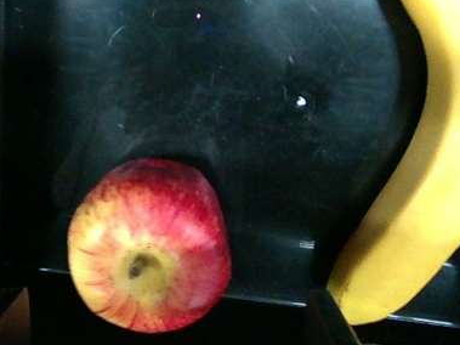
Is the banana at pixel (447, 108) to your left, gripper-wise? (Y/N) N.
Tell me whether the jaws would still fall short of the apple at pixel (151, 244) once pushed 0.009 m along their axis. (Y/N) Y.
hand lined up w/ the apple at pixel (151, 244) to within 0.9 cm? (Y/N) N.
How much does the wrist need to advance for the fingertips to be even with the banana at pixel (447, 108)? Approximately 36 mm.
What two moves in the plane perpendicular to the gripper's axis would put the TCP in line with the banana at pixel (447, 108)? Right by 114 mm, up by 71 mm.
